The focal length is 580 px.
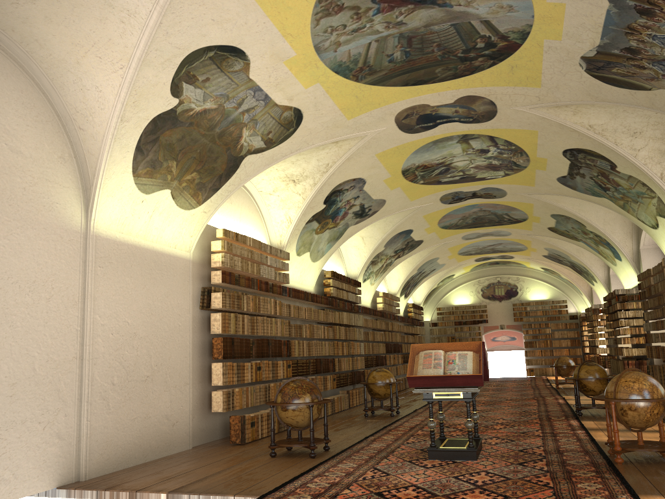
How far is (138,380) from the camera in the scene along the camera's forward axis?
10.7m

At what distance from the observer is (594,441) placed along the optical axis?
10941 millimetres

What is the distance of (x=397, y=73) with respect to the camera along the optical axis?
11771mm

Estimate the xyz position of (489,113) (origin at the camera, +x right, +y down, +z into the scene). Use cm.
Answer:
(379, -355, 1386)

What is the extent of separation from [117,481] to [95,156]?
527cm

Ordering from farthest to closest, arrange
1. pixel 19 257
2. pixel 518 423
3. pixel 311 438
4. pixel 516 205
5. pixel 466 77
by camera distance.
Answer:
pixel 516 205 > pixel 518 423 > pixel 466 77 > pixel 311 438 > pixel 19 257

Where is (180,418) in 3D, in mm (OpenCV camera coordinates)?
(-3128, 3239, 11828)

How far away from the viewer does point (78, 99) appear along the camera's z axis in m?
9.26

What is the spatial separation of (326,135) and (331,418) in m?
8.23

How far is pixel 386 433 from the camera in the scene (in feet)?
43.2

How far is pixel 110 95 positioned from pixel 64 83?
2.44 feet

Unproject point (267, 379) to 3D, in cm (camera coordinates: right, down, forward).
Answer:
(-165, 301, 1469)

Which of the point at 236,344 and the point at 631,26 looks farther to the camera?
the point at 236,344

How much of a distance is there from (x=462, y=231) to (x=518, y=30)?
58.7 feet

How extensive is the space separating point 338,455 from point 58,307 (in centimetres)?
544

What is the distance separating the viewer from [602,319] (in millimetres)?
30684

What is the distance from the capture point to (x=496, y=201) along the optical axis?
22.2 metres

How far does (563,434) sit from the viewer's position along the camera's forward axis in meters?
12.0

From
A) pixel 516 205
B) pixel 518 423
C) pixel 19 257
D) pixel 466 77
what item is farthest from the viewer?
pixel 516 205

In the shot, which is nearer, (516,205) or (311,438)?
(311,438)

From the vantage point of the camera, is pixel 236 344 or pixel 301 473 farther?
pixel 236 344

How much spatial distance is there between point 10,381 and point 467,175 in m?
14.7

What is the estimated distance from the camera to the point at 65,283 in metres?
9.27
